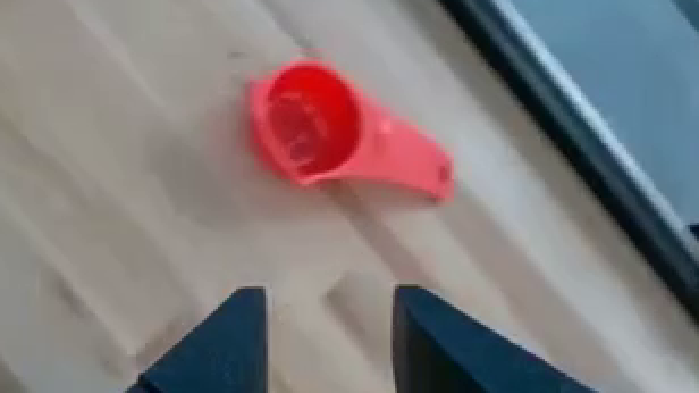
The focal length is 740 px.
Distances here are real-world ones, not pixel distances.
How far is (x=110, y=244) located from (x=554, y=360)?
265 mm

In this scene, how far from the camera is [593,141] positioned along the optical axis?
472 mm

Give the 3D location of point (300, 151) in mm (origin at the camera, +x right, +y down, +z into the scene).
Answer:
(-27, -24, 392)

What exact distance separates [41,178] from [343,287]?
165 mm

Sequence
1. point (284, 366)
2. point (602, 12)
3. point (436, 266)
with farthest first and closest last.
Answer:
point (602, 12) > point (436, 266) > point (284, 366)

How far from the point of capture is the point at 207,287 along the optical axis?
0.365m

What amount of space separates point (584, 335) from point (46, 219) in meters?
0.316

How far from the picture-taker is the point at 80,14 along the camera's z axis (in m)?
0.364

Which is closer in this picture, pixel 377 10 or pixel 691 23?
pixel 377 10

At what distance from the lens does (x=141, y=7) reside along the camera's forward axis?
37.8cm

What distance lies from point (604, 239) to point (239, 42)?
259 mm

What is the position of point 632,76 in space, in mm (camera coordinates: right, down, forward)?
(638, -276, 1761)

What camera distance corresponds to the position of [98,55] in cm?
36.4

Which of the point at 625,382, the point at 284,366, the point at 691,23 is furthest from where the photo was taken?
the point at 691,23

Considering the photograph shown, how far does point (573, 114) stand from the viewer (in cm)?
47.0

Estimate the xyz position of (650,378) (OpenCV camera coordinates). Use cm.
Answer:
(18.2, 11.1, 47.3)

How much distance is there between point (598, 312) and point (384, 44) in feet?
0.682

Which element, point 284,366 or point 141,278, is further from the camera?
point 284,366

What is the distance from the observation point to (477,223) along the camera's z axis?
44.2cm

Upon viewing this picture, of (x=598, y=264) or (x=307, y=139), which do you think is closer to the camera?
(x=307, y=139)

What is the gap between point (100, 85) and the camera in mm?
361

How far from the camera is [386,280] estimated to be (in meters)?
0.409

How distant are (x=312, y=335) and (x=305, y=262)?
3.8 cm
